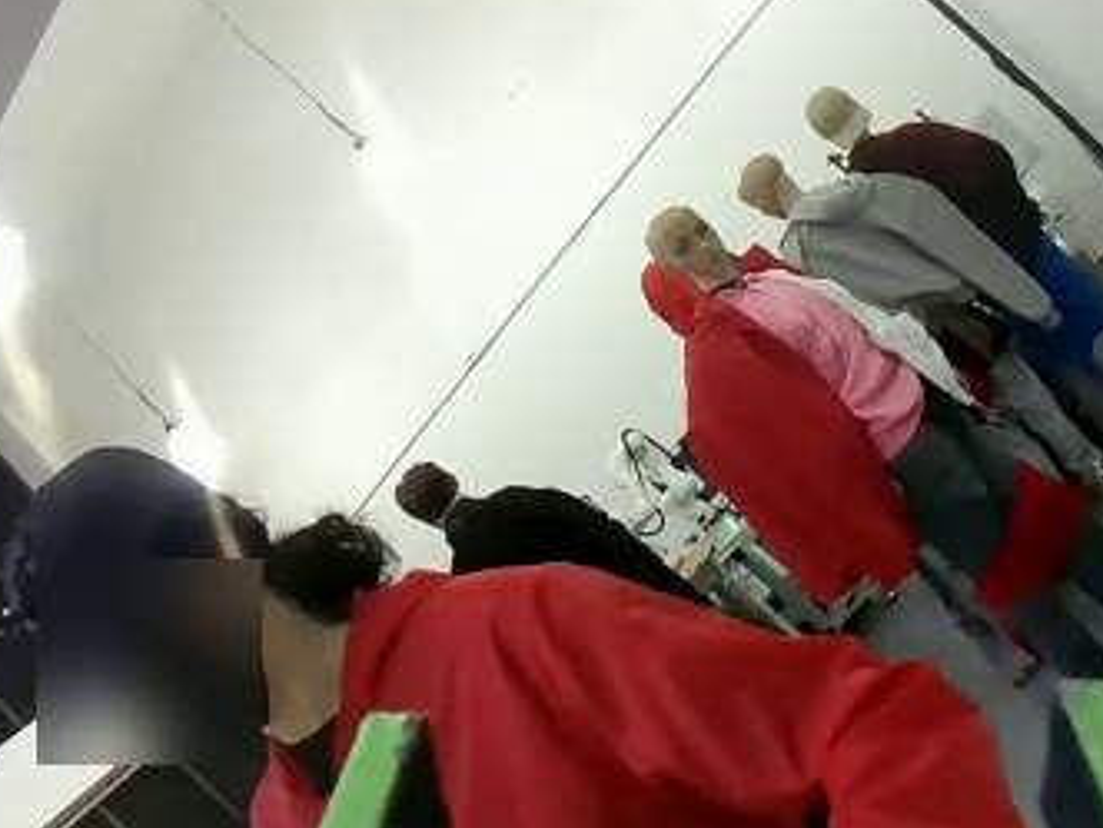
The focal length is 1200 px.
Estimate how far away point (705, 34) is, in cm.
526.6
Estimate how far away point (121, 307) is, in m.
6.082
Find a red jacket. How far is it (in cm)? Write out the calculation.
Location: (779, 443)
Edge pixels: (712, 480), (825, 382)
Size in the image = √((825 − 712)² + (480 − 382)²) = 150 px
Physical size ≈ 32.0 cm
Distance = focal length × physical size / size in the image = 1200 × 32.0 / 150 = 256.0 cm
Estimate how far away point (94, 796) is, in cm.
687.9
